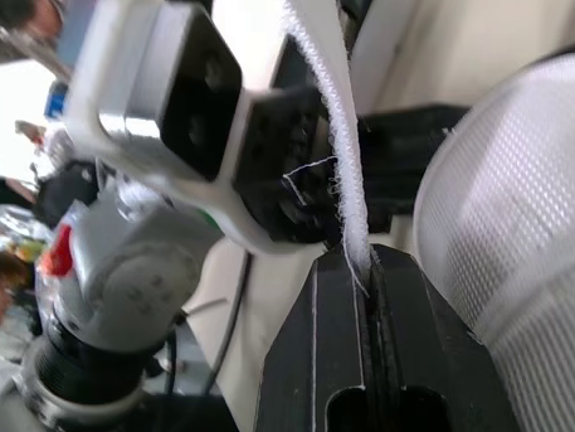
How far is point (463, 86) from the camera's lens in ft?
0.621

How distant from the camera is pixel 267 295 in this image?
0.967 ft

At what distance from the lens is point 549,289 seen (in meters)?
0.073

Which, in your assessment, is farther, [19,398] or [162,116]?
[19,398]

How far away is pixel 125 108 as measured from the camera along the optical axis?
0.391ft

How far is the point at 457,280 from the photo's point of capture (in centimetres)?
9.5

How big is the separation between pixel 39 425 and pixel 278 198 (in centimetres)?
19.4

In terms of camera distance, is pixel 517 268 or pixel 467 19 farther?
pixel 467 19

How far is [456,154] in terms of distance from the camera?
10.1cm

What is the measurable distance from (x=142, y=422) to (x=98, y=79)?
22.8 centimetres

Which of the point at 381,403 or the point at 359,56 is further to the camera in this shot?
the point at 359,56

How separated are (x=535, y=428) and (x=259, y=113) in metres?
0.119

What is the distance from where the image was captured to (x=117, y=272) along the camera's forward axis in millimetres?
212

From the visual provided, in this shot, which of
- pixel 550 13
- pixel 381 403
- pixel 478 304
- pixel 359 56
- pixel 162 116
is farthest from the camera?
pixel 359 56

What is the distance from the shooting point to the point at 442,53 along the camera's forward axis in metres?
0.205

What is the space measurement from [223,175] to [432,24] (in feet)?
0.409

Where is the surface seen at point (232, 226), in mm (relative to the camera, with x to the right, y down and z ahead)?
(-18, 4, 168)

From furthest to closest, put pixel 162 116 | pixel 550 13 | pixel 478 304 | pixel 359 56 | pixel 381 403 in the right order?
1. pixel 359 56
2. pixel 550 13
3. pixel 162 116
4. pixel 478 304
5. pixel 381 403

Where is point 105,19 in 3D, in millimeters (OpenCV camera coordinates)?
(-45, -48, 125)

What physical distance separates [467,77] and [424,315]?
0.144 meters

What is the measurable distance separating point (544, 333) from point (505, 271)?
0.015m

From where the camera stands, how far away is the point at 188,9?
12.4cm

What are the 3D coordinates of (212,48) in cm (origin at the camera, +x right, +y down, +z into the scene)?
(-2.0, -4.4, 13.4)
